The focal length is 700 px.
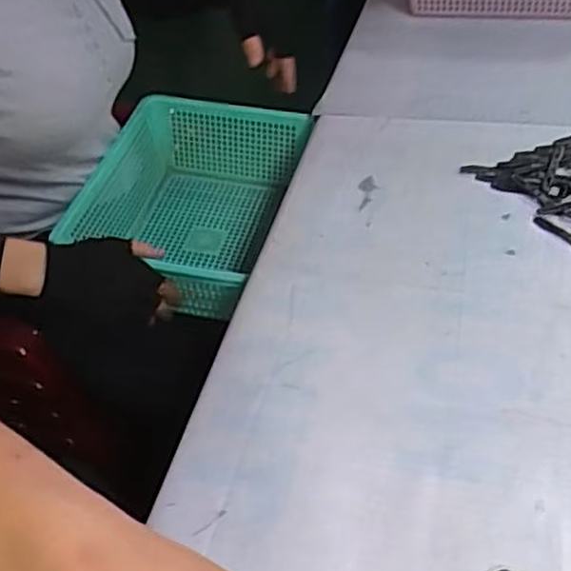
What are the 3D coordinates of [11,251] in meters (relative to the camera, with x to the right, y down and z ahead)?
(-0.247, -0.029, 0.641)

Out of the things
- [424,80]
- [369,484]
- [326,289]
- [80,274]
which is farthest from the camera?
[424,80]

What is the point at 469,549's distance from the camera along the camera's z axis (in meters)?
0.42

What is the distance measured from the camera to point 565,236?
0.64 meters

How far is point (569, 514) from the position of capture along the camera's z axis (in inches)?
17.15

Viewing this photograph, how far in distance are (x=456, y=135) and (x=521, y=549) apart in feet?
1.67

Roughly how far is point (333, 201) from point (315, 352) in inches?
8.27

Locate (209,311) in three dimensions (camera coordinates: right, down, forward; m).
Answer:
(-0.084, 0.030, 0.781)

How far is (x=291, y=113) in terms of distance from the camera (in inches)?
35.89

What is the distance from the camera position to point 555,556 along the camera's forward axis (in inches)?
16.47

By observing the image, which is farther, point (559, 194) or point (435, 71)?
point (435, 71)

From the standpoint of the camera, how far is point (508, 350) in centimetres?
53.5

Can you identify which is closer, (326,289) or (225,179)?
(326,289)

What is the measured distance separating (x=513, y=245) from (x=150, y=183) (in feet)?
1.62

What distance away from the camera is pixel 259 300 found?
24.56 inches

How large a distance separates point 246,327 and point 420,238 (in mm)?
188

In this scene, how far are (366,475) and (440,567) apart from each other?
0.260ft

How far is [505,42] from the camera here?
96.0 centimetres

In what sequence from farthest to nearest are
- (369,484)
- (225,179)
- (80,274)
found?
(225,179)
(80,274)
(369,484)

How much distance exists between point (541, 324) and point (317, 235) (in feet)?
0.74

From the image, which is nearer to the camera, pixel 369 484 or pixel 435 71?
pixel 369 484

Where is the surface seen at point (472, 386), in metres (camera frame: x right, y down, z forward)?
(0.140, 0.076, 0.517)

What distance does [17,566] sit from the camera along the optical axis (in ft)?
0.60
